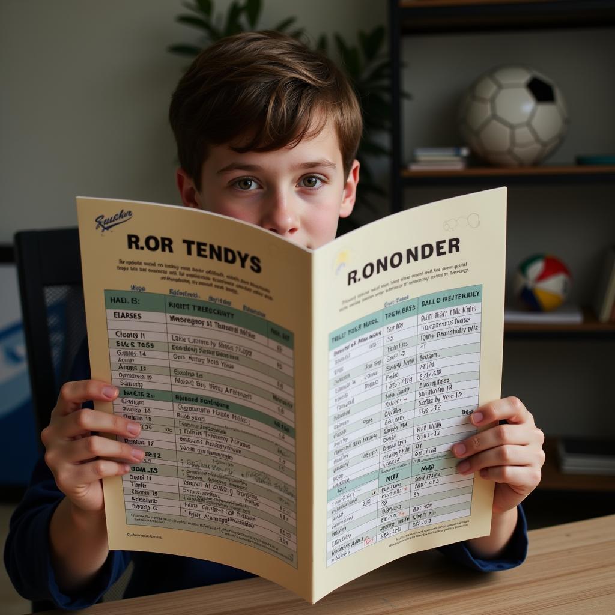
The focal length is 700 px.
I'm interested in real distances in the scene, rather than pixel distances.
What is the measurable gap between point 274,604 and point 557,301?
62.3 inches

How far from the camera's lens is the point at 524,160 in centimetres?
192

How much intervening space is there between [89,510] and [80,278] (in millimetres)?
374

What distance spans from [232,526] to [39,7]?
221cm

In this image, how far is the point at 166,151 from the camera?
93.3 inches

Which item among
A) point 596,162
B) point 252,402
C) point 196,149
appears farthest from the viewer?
point 596,162

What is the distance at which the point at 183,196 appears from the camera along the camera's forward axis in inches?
39.2

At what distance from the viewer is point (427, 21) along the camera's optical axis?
1.97m

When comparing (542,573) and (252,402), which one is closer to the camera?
(252,402)

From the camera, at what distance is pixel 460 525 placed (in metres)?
0.68

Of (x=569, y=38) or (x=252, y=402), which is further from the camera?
(x=569, y=38)

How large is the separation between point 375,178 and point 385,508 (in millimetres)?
1776

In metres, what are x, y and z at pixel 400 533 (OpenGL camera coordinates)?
(0.09, -0.21, -0.66)

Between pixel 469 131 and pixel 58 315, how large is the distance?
137cm

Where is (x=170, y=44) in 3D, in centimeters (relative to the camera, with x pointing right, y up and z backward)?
(-45, 86, -229)

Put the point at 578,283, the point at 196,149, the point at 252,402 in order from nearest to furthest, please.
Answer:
the point at 252,402
the point at 196,149
the point at 578,283

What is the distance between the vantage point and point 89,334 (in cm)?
62

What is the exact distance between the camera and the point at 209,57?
910 millimetres

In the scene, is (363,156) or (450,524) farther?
(363,156)

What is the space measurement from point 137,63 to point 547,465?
1.83 meters

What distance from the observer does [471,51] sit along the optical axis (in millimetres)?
2172

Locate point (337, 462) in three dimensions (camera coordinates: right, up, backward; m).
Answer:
(0.02, -0.13, -0.59)

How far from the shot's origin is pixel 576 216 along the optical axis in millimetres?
2248
